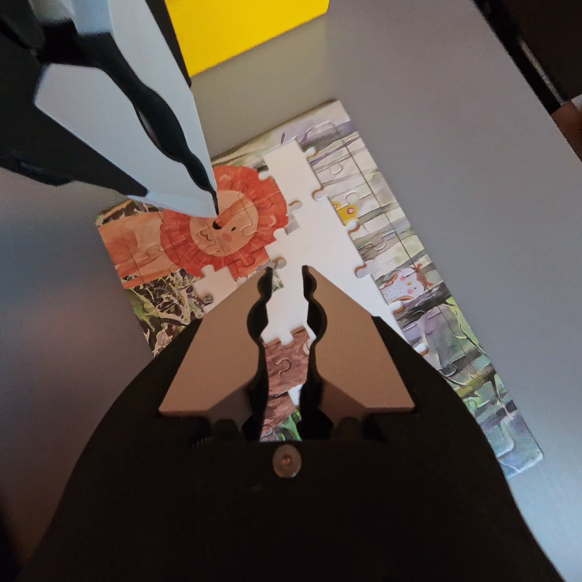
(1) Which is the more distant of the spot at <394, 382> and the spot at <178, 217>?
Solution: the spot at <178, 217>
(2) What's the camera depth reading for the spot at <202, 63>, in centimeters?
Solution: about 19.8 cm
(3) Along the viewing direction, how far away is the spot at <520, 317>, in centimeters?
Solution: about 17.7 cm
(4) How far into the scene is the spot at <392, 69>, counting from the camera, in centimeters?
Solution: about 19.8 cm
